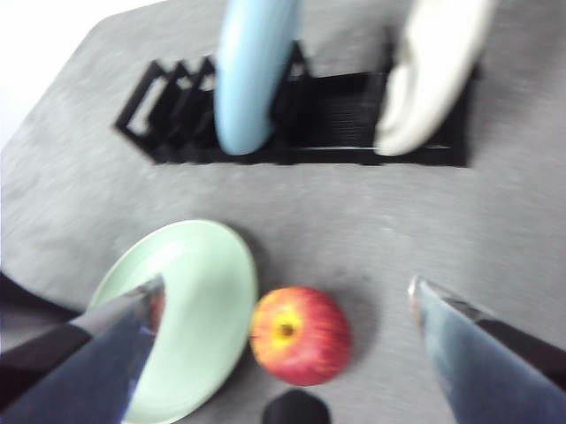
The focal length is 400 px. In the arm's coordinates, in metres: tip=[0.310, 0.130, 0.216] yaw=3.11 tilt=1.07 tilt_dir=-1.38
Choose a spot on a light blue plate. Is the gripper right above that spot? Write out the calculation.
Light blue plate: pixel (252, 71)
Spot straight below the gripper: (393, 410)
Offset right in the picture ≈ -0.053 m
Offset up in the picture ≈ 0.222 m
Picture right, in the arm's axes = (cos(yaw), sin(yaw)) = (cos(3.11), sin(3.11)) = (-1.000, 0.032)
Picture up, in the arm's axes = (-sin(yaw), cos(yaw)) = (-0.032, -1.000)
Move = offset right × picture right + offset up × picture up = -0.053 × (-1.000, 0.032) + 0.222 × (-0.032, -1.000) = (0.046, -0.224) m
Target = tip + move = (0.310, 0.130) + (0.046, -0.224) = (0.356, -0.094) m
Distance to move = √(0.046² + (-0.224)²) = 0.229 m
Lined up (within 0.02 m)? 0.229 ≥ 0.02, so no
